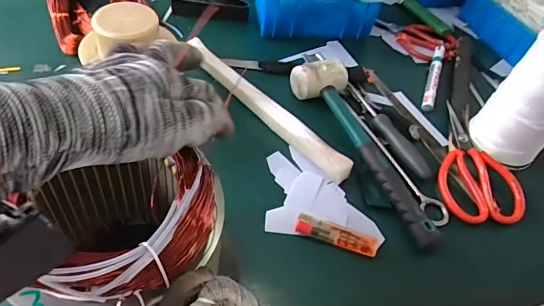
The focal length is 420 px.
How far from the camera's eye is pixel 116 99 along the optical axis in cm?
19.1

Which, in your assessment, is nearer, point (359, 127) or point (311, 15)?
point (359, 127)

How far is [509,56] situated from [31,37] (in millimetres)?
733

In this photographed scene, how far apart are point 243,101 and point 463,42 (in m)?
0.375

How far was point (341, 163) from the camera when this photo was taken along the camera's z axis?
0.480 m

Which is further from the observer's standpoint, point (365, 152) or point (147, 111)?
point (365, 152)

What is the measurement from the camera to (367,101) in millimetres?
588

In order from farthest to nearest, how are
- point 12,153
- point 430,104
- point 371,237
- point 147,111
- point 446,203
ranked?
point 430,104
point 446,203
point 371,237
point 147,111
point 12,153

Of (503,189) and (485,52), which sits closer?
(503,189)

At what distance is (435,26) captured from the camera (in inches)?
27.77

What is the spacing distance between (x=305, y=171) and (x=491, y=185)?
0.719ft

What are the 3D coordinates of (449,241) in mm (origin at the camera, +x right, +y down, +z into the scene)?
(208, 105, 503)

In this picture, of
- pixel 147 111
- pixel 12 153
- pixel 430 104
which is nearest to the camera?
pixel 12 153

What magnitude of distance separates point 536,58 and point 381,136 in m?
0.183

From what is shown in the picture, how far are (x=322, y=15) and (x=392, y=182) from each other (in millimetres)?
291

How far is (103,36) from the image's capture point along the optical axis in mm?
441

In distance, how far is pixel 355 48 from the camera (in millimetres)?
700

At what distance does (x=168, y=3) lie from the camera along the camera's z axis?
69.9cm

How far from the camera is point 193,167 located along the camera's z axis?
0.893 ft

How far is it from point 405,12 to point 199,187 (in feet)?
2.059

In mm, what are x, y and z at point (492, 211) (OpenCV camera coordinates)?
(249, 66, 485)

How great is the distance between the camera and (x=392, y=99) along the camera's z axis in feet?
1.993

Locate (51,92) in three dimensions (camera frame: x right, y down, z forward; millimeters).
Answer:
(-95, -26, 174)
